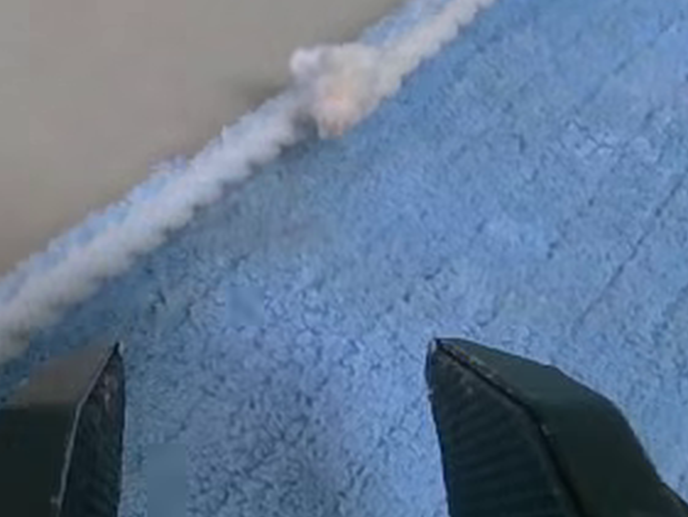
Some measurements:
the spot at pixel (495, 356) depth from viewpoint (mm) ... 99
est. distance the spot at pixel (165, 456) to the spot at pixel (368, 479) (mm) ... 27
the spot at pixel (179, 317) depth (mm) ... 139
shallower of the spot at pixel (368, 479) and the spot at pixel (466, 197) ... spot at pixel (368, 479)
